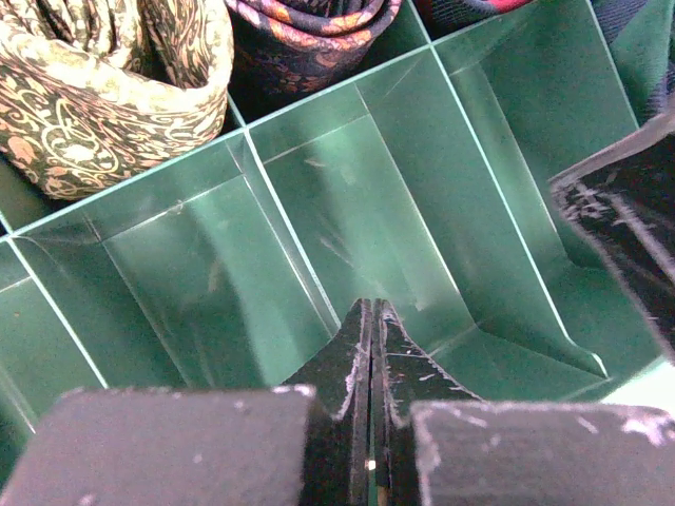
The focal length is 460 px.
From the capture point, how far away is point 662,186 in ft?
0.308

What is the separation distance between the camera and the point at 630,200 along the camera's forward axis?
0.352 ft

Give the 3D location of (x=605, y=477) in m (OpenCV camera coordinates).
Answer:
(0.018, 0.015, 0.029)

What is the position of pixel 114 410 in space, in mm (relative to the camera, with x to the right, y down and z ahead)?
(-16, 12, 35)

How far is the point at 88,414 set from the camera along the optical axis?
3.5 centimetres

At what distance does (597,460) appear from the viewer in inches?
1.18

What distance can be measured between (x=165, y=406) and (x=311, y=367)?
6.0cm

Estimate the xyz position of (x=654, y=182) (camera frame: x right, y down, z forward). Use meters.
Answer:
(0.071, -0.016, 0.096)

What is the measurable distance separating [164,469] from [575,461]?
3.0 centimetres

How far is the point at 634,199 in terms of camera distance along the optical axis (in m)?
0.106

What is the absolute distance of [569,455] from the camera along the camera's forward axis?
0.107ft

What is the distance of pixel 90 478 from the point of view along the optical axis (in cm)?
3.1

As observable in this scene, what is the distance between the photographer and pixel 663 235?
0.326ft

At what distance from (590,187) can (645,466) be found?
113 mm

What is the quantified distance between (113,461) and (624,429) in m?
0.036

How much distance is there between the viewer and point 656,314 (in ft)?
0.362
